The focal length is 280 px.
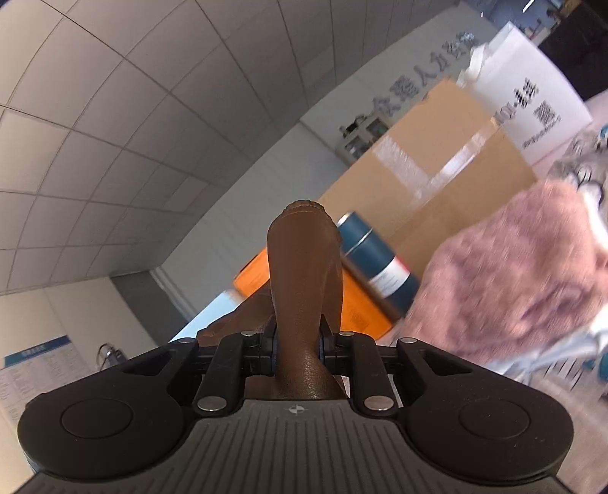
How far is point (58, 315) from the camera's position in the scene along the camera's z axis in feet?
7.044

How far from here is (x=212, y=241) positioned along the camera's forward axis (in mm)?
4288

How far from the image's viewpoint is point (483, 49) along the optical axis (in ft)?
1.254

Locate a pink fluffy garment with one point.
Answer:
(513, 274)

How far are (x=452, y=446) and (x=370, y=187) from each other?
497 millimetres

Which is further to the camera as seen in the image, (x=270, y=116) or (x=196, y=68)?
(x=270, y=116)

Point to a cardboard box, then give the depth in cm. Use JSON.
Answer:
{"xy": [437, 167], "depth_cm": 44.8}

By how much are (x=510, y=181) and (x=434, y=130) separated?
0.574ft

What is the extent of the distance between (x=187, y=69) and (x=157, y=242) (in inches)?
103.68

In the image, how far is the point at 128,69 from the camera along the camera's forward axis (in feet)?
4.453

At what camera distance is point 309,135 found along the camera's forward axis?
4020 millimetres

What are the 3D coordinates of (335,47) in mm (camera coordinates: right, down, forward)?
(513, -2577, 2868)

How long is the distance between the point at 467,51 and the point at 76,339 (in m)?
6.978

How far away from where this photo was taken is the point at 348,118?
386.0 cm

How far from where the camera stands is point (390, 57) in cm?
364.0

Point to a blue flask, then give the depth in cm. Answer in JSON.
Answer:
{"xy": [376, 262], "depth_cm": 44.3}

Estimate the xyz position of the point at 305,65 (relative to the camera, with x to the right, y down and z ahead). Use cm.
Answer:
(12.9, -222.5, 286.7)

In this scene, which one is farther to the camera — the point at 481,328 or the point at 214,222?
the point at 214,222

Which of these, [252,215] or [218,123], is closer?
[218,123]

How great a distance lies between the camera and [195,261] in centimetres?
432.5
